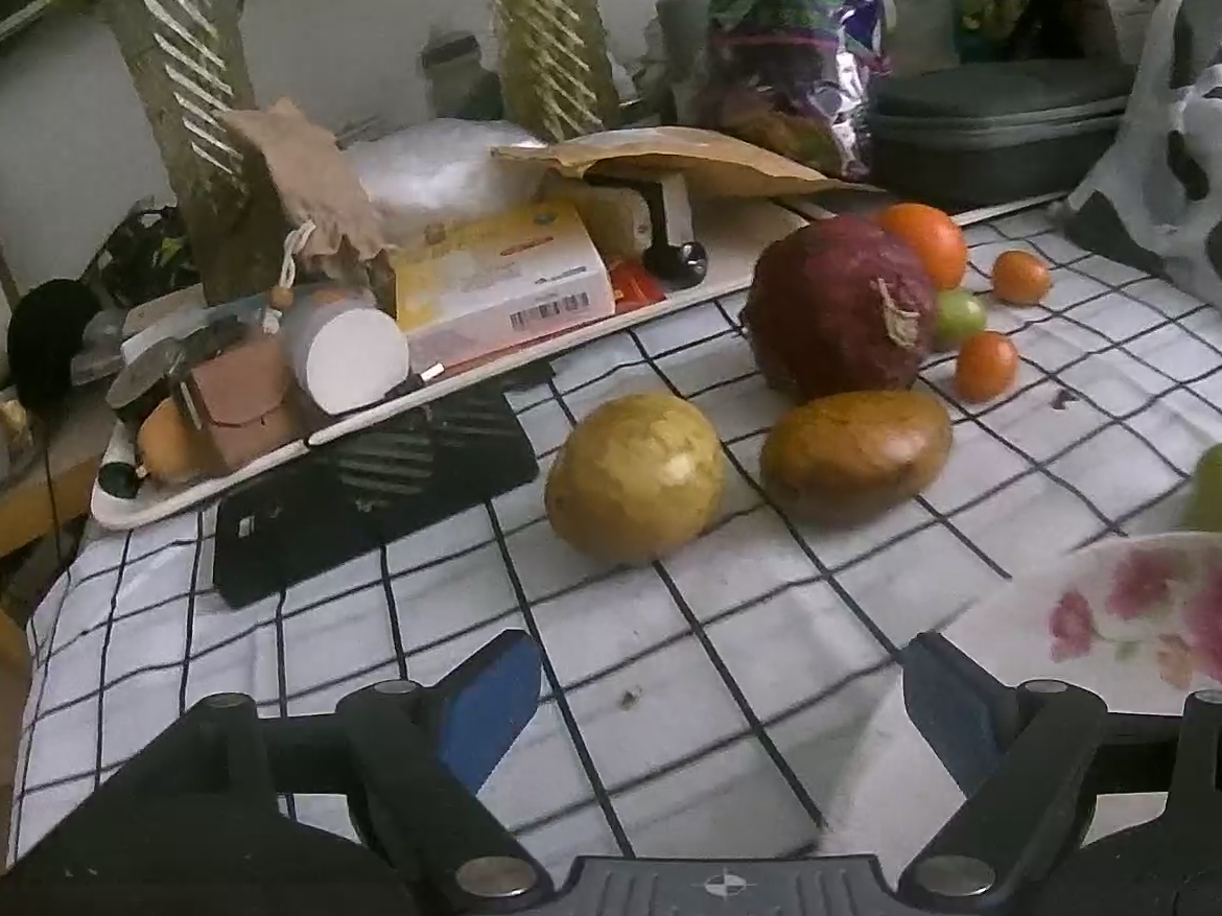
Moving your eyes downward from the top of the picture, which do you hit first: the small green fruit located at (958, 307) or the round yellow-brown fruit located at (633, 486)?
the small green fruit
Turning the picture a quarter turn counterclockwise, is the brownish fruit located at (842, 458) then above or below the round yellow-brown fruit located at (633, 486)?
above
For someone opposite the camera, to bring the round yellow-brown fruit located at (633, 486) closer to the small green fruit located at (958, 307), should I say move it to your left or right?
left
